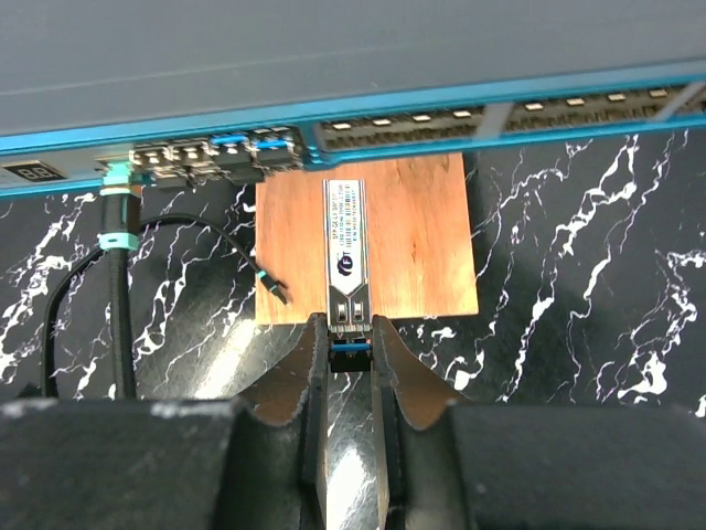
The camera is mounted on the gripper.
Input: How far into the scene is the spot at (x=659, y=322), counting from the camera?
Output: 43.0 cm
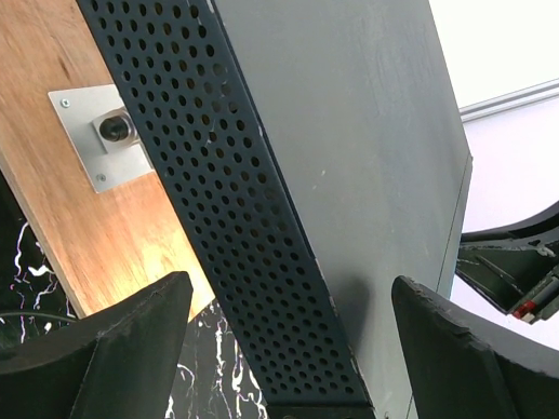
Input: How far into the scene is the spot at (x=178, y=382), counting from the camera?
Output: 46.3 cm
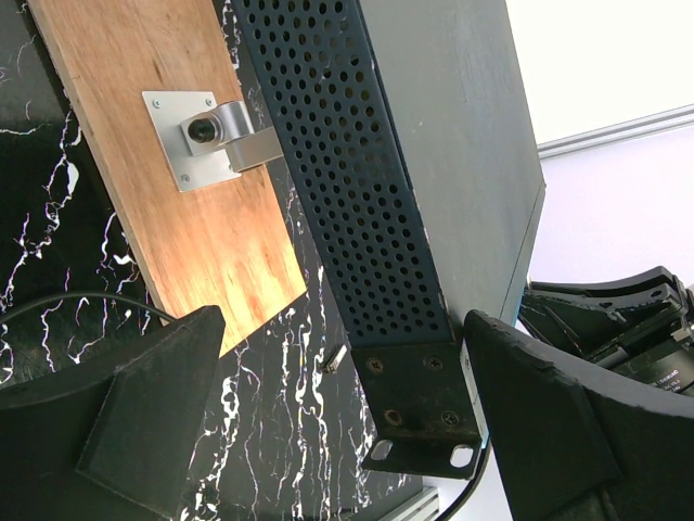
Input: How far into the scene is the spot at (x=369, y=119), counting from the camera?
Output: 12.9 cm
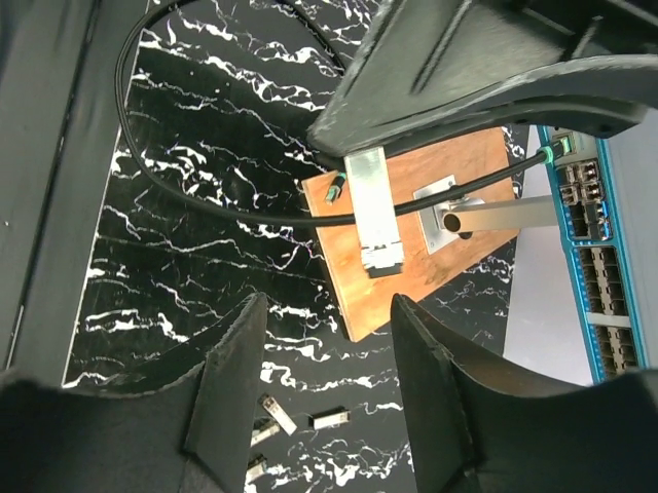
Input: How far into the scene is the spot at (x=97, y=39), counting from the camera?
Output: 36.8 cm
